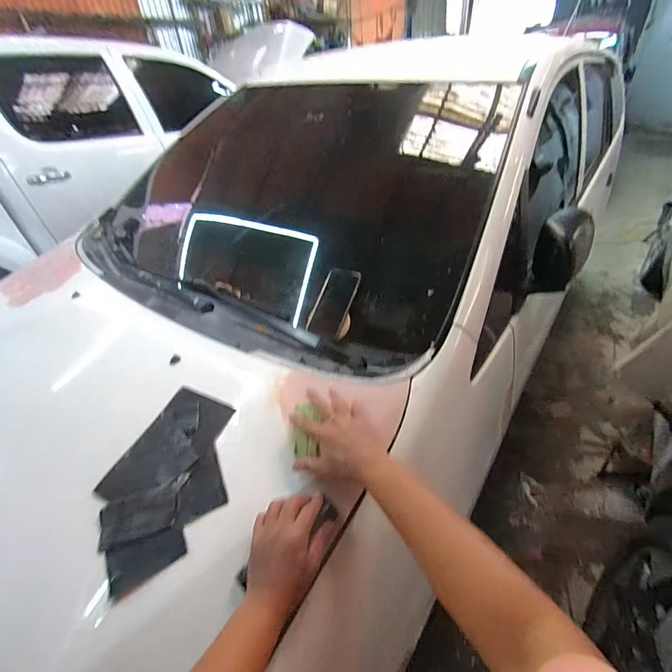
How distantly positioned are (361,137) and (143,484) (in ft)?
8.067

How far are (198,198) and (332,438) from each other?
2527 mm

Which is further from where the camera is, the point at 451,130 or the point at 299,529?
the point at 451,130

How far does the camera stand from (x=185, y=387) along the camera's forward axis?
0.710 meters

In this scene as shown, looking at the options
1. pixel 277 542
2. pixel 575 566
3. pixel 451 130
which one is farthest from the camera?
pixel 451 130

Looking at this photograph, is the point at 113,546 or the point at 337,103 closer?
the point at 113,546

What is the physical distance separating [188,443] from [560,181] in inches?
93.68

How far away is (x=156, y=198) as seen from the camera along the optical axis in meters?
2.469

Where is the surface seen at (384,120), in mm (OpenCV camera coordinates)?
(314, -1397, 2291)

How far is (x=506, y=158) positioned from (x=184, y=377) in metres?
0.922

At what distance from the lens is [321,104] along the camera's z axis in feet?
7.712

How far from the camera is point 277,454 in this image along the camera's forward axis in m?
0.605

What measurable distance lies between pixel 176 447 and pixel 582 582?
1.673m

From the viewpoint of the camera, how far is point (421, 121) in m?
2.239

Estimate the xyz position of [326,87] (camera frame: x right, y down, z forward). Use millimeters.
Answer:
(-62, -1625, 2314)

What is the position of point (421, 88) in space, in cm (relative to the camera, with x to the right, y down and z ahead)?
(51.4, -149.6, 213.4)

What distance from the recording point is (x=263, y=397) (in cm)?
68.1

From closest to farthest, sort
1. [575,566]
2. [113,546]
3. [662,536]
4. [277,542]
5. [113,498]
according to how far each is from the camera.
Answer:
[277,542], [113,546], [113,498], [662,536], [575,566]

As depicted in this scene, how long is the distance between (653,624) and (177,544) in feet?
4.029

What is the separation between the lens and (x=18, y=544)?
1.809 ft

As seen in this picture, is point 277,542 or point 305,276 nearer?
point 277,542

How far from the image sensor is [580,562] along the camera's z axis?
1.474 meters

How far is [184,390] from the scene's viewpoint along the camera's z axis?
70.6 centimetres
